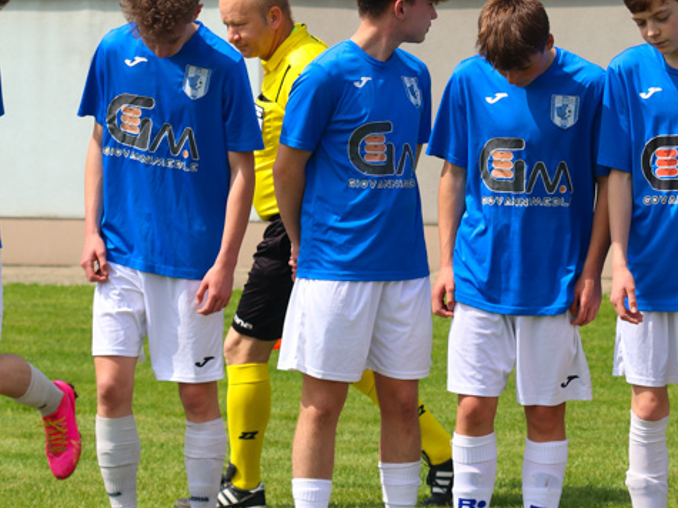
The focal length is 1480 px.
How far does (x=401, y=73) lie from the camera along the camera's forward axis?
524cm

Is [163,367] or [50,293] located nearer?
[163,367]

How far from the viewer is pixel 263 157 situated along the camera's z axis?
6.65 m

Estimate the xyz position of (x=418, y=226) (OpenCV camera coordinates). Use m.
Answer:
(0.29, -0.10, 5.34)

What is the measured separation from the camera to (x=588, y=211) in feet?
16.8

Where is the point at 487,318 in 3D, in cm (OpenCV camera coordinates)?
(51, 22, 505)

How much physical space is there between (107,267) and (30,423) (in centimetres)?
368

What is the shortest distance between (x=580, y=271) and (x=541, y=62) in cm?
73

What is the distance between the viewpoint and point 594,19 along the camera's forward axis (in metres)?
15.2

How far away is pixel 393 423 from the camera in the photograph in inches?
208

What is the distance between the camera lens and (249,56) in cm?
645

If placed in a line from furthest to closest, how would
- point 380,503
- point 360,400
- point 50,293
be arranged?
point 50,293 → point 360,400 → point 380,503

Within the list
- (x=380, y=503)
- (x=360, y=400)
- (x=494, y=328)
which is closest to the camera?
(x=494, y=328)

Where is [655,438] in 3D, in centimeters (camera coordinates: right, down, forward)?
(108, 63, 503)

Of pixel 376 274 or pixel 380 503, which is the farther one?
pixel 380 503

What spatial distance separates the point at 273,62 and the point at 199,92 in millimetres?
1170

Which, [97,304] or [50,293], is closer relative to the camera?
[97,304]

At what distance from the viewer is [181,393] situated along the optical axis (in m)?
5.55

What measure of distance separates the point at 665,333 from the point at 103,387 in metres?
2.01

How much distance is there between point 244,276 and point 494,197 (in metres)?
10.9

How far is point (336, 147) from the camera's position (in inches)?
203

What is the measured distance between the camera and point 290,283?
257 inches

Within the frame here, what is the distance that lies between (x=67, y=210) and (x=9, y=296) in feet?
10.1
